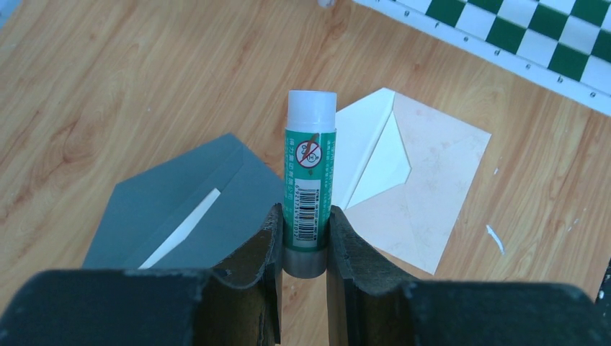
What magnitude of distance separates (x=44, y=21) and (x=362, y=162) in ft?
1.31

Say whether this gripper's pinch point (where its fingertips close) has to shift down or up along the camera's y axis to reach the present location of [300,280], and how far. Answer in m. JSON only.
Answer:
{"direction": "down", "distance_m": 0.086}

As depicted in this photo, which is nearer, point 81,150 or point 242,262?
point 242,262

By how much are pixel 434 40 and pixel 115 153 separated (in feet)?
1.23

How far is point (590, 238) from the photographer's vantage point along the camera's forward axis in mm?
317

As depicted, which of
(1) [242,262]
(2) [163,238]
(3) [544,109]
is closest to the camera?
(1) [242,262]

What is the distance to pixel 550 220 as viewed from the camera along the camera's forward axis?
1.050ft

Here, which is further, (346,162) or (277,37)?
(277,37)

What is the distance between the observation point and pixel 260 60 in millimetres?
348

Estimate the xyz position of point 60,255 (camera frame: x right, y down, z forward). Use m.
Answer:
(-0.256, 0.081, 0.315)

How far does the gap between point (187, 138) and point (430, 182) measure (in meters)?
0.26

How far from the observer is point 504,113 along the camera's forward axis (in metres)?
0.34

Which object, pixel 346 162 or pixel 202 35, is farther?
pixel 202 35

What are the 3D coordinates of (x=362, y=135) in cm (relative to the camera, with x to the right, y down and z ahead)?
(5.5, -4.3, 33.2)

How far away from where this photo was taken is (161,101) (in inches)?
13.42

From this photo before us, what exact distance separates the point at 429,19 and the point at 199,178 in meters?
0.31

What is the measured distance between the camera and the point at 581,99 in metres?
0.34

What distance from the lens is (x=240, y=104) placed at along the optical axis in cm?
34.0

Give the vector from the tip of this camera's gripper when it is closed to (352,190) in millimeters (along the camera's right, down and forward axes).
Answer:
(45, -2, 174)

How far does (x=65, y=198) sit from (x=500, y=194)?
1.499 ft

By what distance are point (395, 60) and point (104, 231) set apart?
1.150 ft

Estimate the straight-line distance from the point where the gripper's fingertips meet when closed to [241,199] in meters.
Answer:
0.19

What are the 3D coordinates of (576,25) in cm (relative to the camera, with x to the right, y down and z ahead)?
(30.4, -17.2, 35.3)

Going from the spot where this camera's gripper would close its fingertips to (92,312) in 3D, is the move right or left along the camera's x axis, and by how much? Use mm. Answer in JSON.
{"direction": "left", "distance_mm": 21}

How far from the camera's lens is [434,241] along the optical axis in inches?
12.44

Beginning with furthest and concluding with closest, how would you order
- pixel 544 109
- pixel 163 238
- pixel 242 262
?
1. pixel 544 109
2. pixel 163 238
3. pixel 242 262

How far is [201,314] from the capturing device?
0.109 ft
